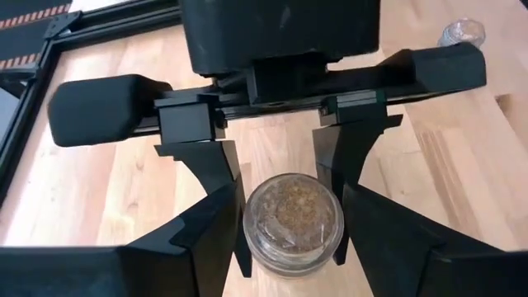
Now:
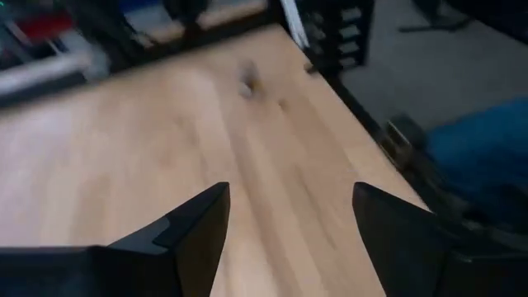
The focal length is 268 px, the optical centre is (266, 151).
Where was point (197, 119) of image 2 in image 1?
hidden
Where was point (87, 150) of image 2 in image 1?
hidden
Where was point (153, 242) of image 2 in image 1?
on the gripper
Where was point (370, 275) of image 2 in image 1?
out of view
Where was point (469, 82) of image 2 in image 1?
out of view
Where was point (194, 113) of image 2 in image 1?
hidden
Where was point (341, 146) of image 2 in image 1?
out of view
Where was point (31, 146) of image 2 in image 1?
hidden
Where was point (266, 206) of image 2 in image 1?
hidden
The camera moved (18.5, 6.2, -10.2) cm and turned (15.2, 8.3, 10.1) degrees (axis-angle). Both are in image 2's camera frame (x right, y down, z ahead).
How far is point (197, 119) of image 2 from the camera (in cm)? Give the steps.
Match in image 1: hidden, so can't triangulate
Estimated depth ≈ 45.1 cm
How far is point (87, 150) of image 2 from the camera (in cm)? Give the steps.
Match in image 1: hidden, so can't triangulate
Estimated depth ≈ 44.6 cm
